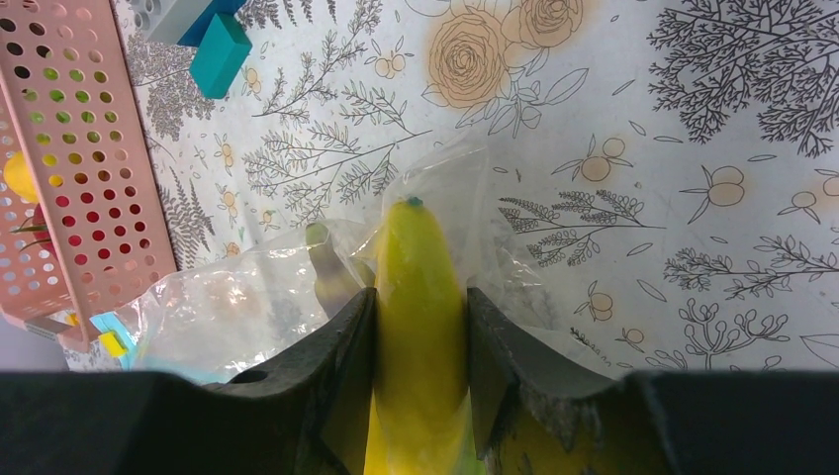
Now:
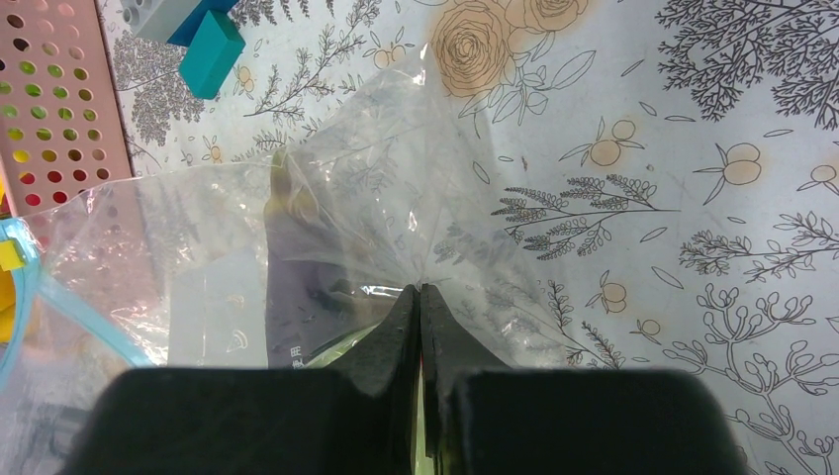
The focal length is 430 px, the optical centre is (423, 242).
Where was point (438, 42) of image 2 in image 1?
[437, 52]
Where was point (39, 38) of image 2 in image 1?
[59, 43]
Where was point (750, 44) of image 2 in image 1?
[738, 69]
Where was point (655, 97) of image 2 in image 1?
[644, 117]
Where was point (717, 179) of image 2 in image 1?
[702, 200]
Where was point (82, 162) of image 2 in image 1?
[106, 163]
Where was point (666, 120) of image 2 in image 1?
[654, 140]
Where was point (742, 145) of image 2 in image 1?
[727, 168]
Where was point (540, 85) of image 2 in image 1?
[534, 100]
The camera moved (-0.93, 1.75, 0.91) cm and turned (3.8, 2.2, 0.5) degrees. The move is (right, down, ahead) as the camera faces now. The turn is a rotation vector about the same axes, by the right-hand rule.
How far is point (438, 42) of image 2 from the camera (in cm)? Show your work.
Match in image 1: (437, 52)
Lens distortion: small
Without the rotation = (437, 52) rotated by (-3.8, -2.2, -0.5) degrees = (419, 85)
Disparity in y = 85 - 42 = 43 px
Pixels from centre = 85 - 242 = -157 px
Depth = (focal length * move down - pixels from centre * move ahead) / disparity = (430 * 1.75 - (-157) * 0.91) / 43 = (752.5 - (-142.87)) / 43 = 895.37 / 43 = 20.8 cm
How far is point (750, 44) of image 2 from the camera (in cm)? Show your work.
Match in image 1: (738, 69)
Lens distortion: small
Without the rotation = (738, 69) rotated by (-3.8, -2.2, -0.5) degrees = (705, 103)
Disparity in y = 103 - 44 = 59 px
Pixels from centre = 103 - 242 = -139 px
Depth = (focal length * move down - pixels from centre * move ahead) / disparity = (430 * 1.75 - (-139) * 0.91) / 59 = (752.5 - (-126.49)) / 59 = 878.99 / 59 = 14.9 cm
